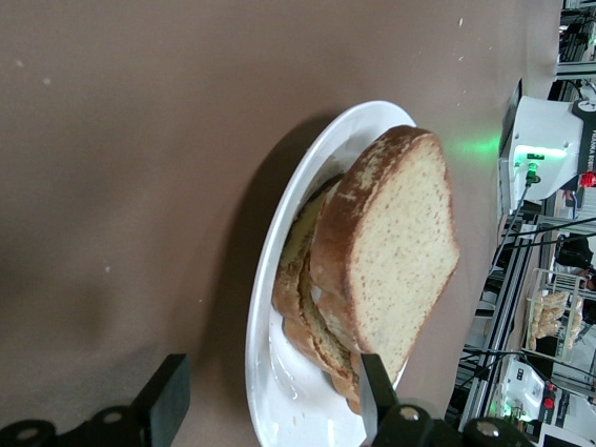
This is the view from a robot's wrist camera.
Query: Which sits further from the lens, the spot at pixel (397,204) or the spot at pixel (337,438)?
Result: the spot at pixel (337,438)
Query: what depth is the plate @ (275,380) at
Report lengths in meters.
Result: 0.214 m
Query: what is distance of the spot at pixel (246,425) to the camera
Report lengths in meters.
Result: 0.224 m
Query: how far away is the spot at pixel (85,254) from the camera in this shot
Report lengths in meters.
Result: 0.137 m
